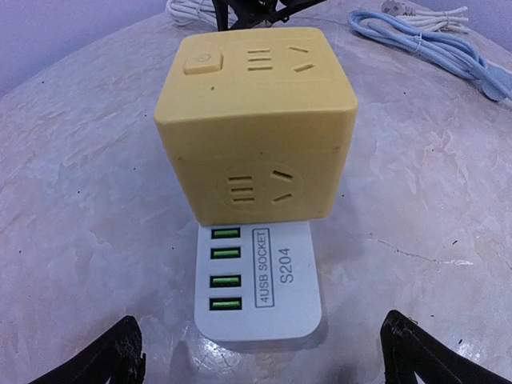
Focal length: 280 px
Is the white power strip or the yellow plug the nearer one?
The yellow plug.
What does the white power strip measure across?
4.8 cm.
